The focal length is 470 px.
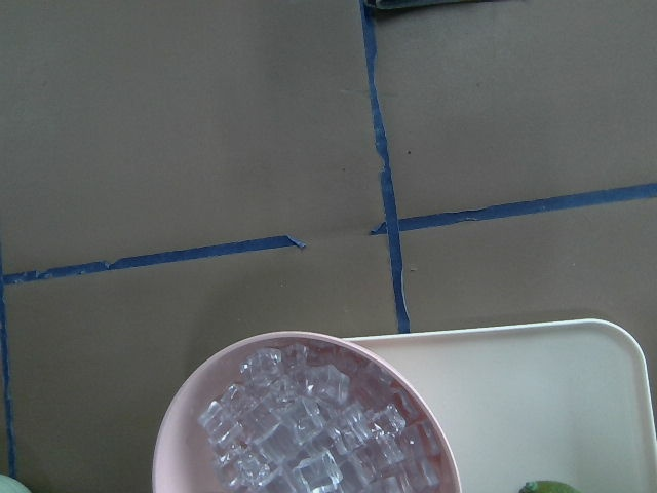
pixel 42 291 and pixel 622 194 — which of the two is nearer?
pixel 622 194

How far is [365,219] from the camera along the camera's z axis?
1.299 ft

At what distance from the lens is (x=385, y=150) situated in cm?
39.4

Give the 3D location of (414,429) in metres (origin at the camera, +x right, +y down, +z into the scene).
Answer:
(0.056, 0.123, 0.315)

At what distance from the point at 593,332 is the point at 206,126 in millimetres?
360

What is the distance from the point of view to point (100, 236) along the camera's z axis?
45.4 cm

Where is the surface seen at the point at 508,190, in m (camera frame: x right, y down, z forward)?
(0.140, -0.043, 0.371)

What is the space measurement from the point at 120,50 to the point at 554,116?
394 mm

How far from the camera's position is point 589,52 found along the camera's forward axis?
360 millimetres

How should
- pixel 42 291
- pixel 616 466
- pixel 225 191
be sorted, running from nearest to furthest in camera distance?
pixel 616 466 → pixel 225 191 → pixel 42 291

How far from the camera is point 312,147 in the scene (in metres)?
0.408

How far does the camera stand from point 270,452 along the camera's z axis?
1.130 ft

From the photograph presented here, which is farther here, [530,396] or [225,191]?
[225,191]

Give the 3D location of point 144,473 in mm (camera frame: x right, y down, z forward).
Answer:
(-171, 211, 437)

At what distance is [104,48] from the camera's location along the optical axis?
0.458m

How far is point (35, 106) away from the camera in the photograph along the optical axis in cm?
47.5

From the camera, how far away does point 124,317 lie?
1.463 ft

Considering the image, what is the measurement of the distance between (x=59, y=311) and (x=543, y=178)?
0.455 metres

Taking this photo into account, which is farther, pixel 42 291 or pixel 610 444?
pixel 42 291

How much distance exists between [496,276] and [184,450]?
26.8 centimetres

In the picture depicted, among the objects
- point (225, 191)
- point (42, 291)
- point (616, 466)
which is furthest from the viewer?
point (42, 291)

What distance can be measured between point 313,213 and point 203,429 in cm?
19.1

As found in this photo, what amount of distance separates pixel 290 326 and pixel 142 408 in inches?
6.47
